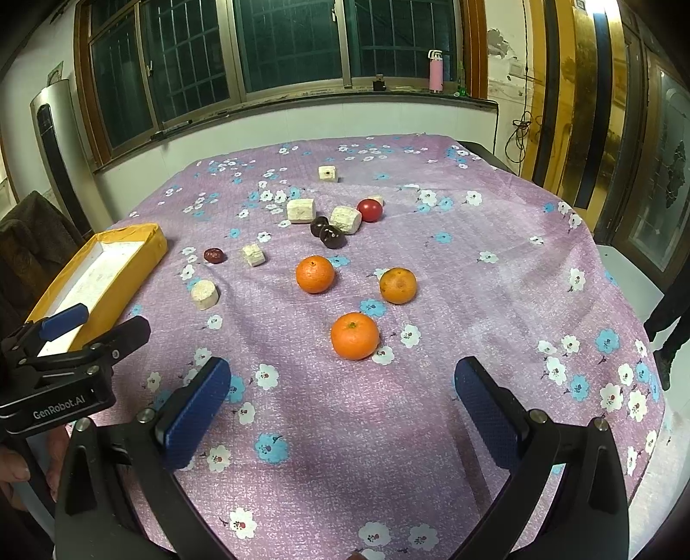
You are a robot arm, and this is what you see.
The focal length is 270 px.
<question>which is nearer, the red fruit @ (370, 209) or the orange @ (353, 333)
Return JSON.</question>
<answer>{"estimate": "orange"}</answer>
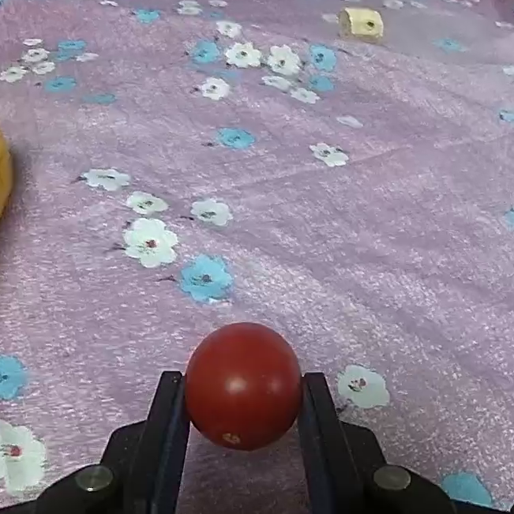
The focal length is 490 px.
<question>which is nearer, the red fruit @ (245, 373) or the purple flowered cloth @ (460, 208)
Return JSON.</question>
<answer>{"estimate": "red fruit"}</answer>
